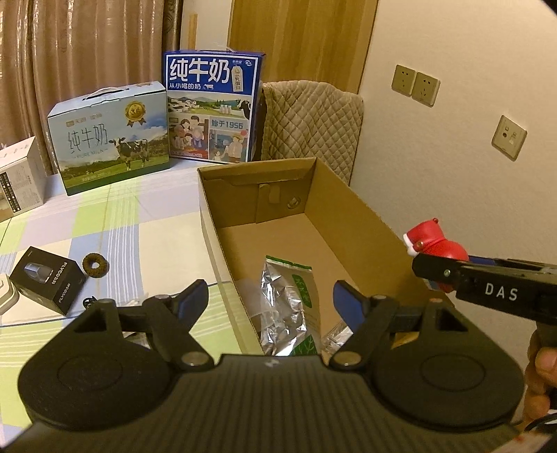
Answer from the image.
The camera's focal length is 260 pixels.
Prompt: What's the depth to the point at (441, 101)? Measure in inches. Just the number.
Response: 22.3

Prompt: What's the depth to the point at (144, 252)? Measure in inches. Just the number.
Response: 15.8

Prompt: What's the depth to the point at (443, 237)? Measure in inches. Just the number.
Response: 7.3

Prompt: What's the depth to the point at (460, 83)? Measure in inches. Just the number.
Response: 19.3

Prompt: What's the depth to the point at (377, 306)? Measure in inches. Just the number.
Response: 3.5

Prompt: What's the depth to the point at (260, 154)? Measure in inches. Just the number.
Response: 29.2

